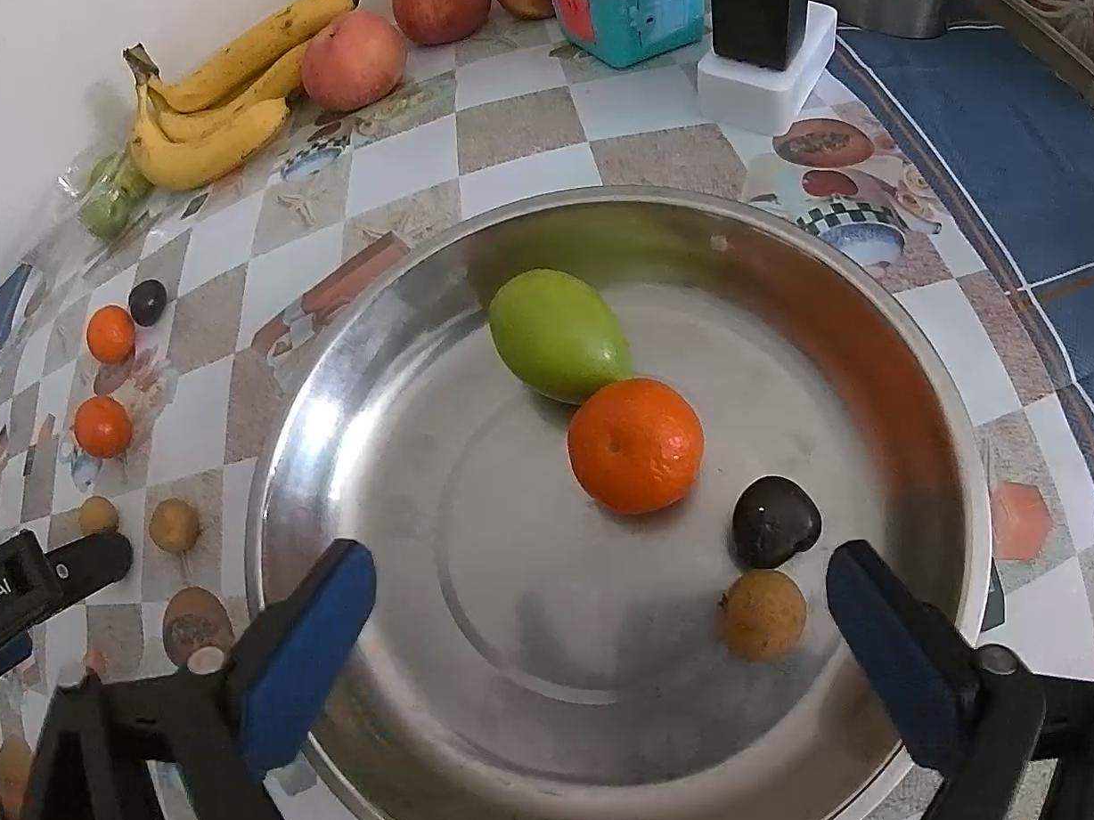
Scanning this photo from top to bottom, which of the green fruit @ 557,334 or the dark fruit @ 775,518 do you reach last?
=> the dark fruit
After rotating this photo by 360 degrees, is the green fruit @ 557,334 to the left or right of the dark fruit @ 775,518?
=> left
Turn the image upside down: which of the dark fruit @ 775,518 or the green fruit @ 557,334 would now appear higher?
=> the dark fruit
